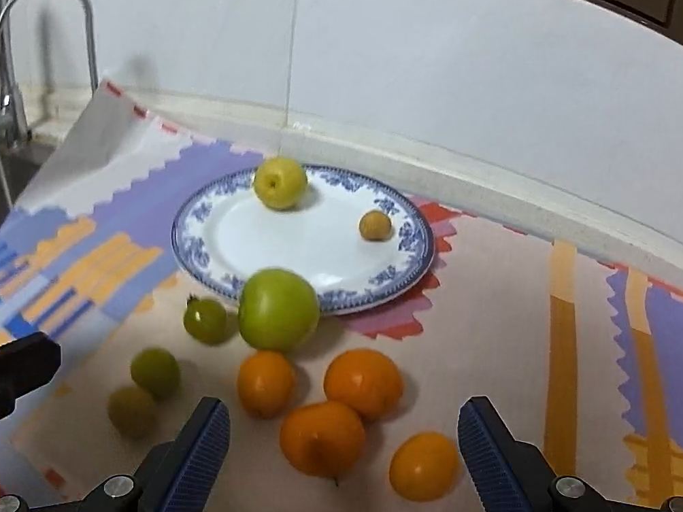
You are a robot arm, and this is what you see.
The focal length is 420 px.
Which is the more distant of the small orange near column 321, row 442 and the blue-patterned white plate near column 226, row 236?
The blue-patterned white plate
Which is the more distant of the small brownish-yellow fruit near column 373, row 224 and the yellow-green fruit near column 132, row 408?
The small brownish-yellow fruit
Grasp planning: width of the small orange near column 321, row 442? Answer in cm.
4.0 cm
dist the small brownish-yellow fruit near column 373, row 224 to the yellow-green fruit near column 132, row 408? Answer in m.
0.238 m
